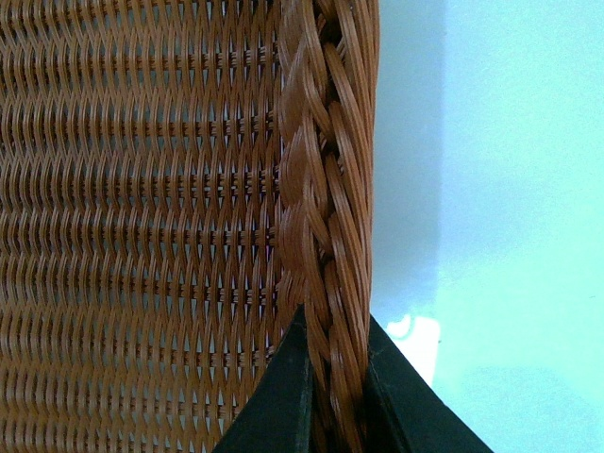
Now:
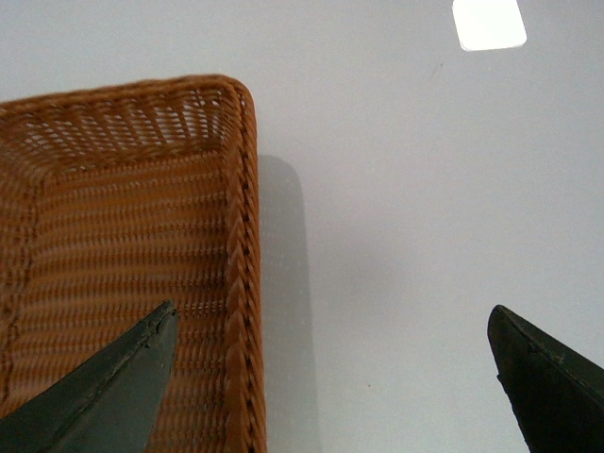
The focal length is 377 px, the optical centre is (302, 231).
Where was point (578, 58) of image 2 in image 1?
out of view
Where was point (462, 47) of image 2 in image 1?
out of view
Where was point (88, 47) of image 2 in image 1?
out of view
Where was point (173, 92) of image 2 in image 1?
out of view
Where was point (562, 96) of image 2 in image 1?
out of view
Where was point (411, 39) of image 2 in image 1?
out of view
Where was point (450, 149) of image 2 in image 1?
out of view
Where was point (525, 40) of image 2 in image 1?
out of view
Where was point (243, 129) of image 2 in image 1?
out of view
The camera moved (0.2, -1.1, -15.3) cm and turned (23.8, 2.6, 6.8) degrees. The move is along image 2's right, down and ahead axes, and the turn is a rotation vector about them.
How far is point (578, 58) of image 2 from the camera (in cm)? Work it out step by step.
Same point in image 1: out of view, so can't triangulate
Depth ~ 36.5 cm
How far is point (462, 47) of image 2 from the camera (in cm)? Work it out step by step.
Same point in image 1: out of view, so can't triangulate
Depth ~ 37.8 cm
